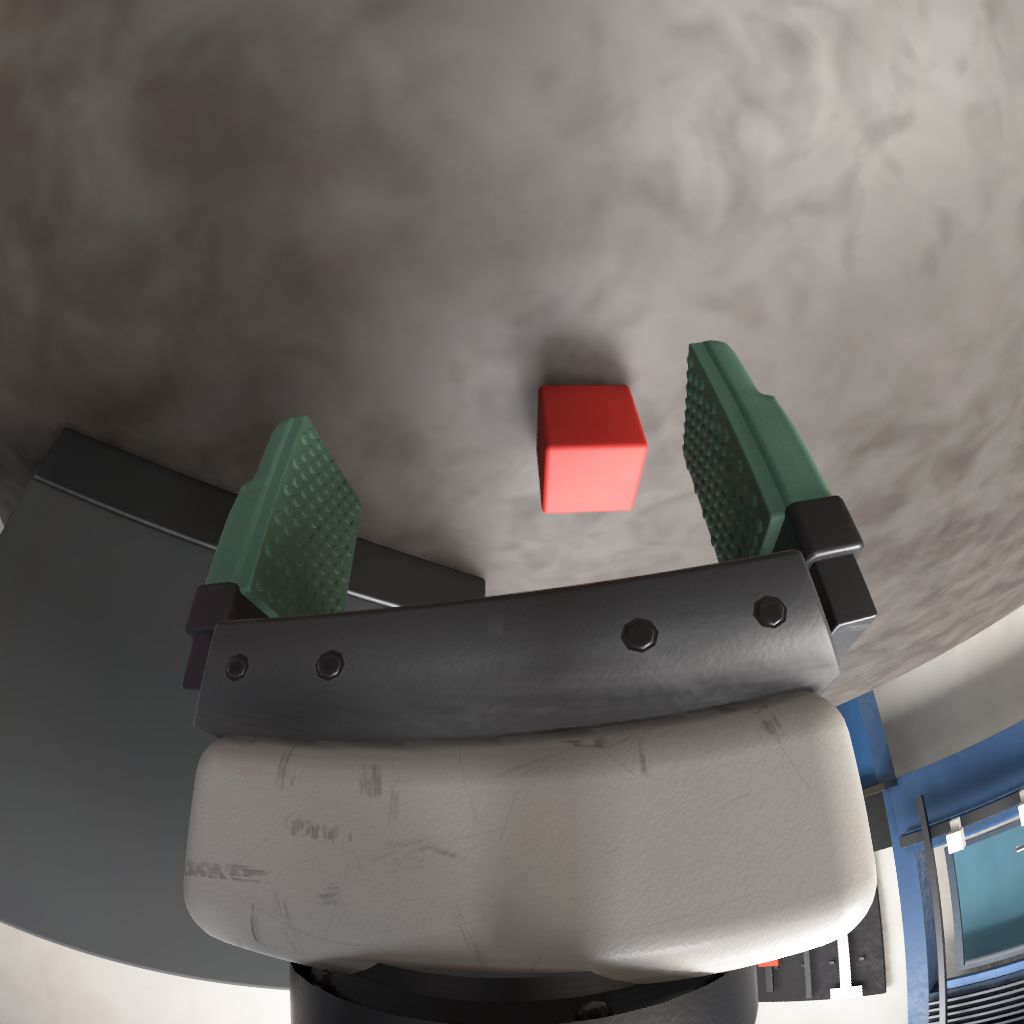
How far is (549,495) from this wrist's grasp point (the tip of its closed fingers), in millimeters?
51

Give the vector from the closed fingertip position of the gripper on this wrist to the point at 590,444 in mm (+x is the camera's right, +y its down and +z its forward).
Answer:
(27, -1, 30)

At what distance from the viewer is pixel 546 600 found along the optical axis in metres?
0.068

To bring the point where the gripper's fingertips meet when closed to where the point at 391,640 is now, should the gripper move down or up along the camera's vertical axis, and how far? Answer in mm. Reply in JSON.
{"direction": "down", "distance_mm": 39}

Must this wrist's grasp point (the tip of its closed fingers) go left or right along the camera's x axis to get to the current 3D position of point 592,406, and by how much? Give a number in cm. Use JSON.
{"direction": "right", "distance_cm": 3.0}

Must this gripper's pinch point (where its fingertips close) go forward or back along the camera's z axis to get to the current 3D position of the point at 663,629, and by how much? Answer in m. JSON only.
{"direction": "back", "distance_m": 0.068}

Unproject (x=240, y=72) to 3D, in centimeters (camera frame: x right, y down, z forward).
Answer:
(-7.3, -11.8, 8.6)

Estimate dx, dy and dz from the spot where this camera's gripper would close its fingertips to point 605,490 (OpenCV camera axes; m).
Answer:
(0.035, 0.013, 0.045)

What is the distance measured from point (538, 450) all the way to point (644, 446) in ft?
0.147

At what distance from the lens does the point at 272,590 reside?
9.6 centimetres

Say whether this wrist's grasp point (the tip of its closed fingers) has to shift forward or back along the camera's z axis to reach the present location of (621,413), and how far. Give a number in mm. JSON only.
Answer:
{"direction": "forward", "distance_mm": 39}

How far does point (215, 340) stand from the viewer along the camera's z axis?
15.4 cm

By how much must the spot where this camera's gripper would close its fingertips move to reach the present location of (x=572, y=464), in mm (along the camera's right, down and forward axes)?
(22, 5, 34)

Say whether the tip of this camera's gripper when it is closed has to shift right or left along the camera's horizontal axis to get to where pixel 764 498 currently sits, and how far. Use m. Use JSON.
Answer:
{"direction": "right", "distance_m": 0.045}

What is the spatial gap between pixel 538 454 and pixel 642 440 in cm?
4.5

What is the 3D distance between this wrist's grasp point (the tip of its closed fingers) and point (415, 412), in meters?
0.070

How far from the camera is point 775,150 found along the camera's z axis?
10.9 cm

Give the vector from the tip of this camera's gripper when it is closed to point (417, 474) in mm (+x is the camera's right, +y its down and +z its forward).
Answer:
(-38, 5, 85)

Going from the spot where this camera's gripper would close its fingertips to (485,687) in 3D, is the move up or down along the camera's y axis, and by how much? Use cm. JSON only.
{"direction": "down", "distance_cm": 4.3}

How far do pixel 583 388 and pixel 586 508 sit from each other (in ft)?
0.142
